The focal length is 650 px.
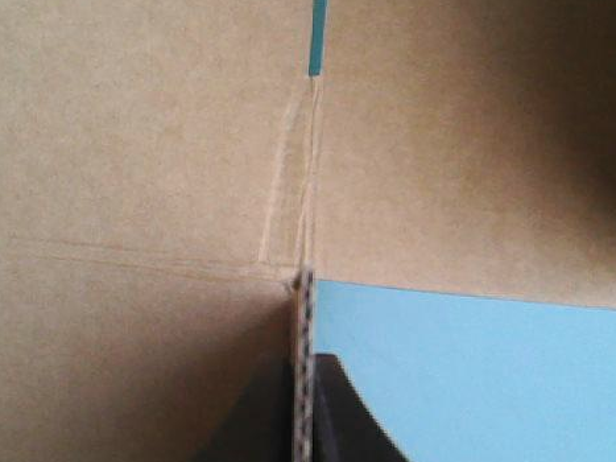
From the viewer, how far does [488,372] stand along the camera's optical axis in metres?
0.313

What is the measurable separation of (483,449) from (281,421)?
0.770 ft

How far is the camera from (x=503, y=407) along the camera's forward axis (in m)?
0.312

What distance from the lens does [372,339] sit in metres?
0.292

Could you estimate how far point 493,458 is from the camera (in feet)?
0.995

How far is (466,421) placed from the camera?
302 mm

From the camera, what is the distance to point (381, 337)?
0.294m

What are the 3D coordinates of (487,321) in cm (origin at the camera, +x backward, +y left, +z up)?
(-32.0, -8.7, -4.4)

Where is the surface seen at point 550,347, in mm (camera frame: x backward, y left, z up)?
(-333, -122, -59)

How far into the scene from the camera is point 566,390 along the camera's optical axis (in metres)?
0.331

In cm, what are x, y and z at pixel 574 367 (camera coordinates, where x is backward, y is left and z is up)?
(-33.6, -13.5, -6.9)

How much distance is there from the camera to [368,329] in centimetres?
29.2

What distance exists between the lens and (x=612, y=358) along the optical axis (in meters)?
0.348

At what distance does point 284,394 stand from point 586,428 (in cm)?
27.8
